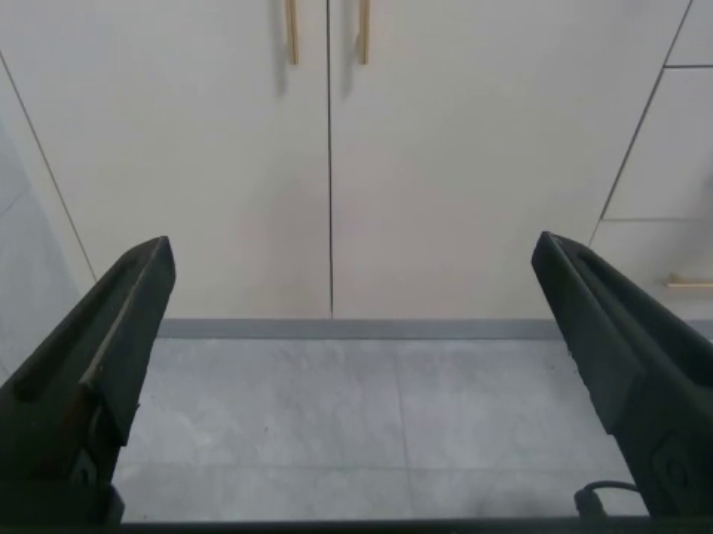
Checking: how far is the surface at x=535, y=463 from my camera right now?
about 0.838 m

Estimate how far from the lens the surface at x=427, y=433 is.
about 0.873 m

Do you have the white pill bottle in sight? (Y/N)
N

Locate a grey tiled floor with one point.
x=337, y=416

